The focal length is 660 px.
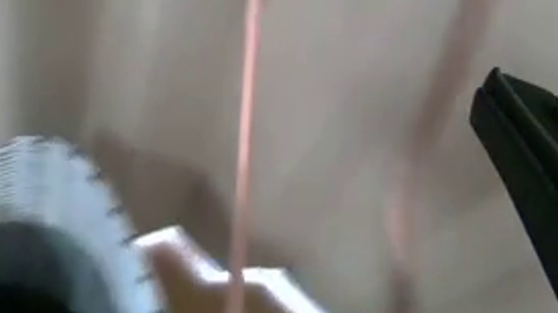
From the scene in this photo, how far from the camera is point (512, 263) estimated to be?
848 millimetres

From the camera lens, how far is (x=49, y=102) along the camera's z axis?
802 mm

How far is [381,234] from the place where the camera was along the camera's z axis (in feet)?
2.849

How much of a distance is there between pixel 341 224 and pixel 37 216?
0.381 meters

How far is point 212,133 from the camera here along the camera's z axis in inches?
30.20

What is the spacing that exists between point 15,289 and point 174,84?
1.190 ft

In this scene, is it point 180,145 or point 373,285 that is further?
point 373,285

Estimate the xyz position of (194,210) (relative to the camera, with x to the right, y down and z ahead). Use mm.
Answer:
(-123, 77, 955)

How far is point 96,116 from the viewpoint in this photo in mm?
813

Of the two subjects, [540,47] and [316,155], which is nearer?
[540,47]

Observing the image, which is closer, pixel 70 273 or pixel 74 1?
pixel 74 1

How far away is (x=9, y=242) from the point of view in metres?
0.759

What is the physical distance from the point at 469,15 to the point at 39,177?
1.499 ft

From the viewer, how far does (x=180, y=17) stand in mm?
602

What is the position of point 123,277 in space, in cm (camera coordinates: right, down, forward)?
(-16.3, 12.7, 68.2)

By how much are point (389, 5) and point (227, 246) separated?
0.569 metres

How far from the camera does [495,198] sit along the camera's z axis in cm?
74.2

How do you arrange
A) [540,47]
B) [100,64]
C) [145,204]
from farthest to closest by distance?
[145,204] → [100,64] → [540,47]

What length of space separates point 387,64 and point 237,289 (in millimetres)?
618

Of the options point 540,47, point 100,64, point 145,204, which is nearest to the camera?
point 540,47

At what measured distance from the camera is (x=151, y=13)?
0.602 meters

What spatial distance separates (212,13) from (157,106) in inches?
6.86

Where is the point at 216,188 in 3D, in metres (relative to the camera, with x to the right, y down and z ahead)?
(-0.083, 0.041, 0.874)
